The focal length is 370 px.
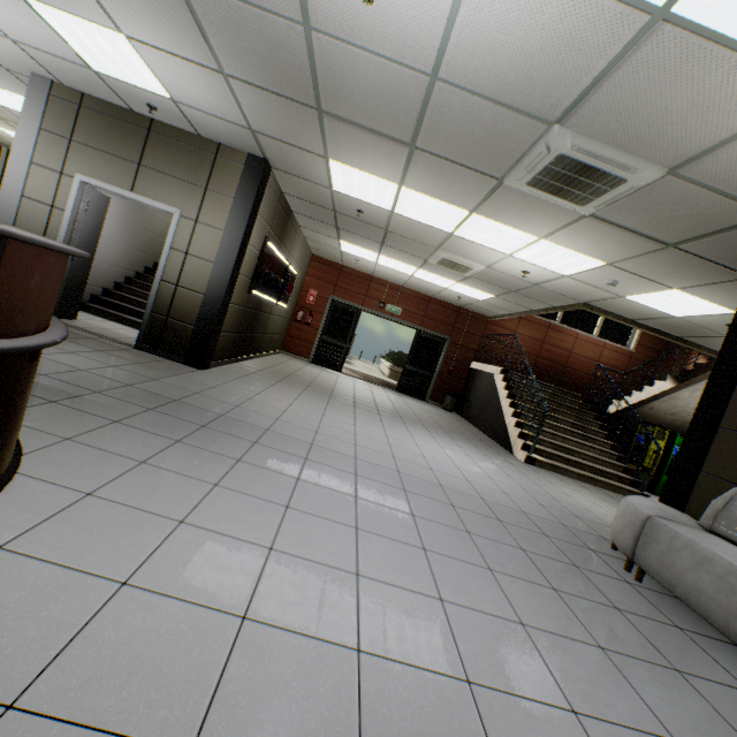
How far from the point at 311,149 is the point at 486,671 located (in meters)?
5.22

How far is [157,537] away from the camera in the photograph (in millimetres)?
1812

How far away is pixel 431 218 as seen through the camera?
5496 mm

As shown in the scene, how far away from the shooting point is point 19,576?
1.37 meters

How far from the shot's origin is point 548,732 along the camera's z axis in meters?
1.48

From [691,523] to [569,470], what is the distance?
3.95m

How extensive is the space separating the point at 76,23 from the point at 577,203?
209 inches

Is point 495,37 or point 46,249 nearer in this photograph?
point 46,249

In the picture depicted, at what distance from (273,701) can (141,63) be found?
5.65 m

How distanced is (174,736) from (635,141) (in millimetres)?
4089

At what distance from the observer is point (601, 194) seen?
11.2 feet

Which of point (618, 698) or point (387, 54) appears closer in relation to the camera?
point (618, 698)

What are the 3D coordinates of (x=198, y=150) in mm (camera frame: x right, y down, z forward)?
(-2490, -3199, 5402)

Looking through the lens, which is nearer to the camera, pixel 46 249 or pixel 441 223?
pixel 46 249

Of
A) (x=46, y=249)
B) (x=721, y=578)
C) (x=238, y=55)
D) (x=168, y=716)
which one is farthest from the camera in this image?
(x=238, y=55)

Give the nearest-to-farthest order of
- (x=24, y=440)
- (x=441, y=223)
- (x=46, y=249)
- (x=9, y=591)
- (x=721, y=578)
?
1. (x=9, y=591)
2. (x=46, y=249)
3. (x=24, y=440)
4. (x=721, y=578)
5. (x=441, y=223)

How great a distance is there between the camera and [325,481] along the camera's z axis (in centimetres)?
314

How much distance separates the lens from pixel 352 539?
7.85 feet

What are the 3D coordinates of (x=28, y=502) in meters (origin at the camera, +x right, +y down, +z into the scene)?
(-1.61, 0.64, 1.75)

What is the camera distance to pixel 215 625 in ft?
4.73

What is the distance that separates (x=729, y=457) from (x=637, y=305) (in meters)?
3.30

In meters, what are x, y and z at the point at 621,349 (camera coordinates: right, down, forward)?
(8.43, -0.63, 12.29)

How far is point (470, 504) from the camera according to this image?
12.5ft
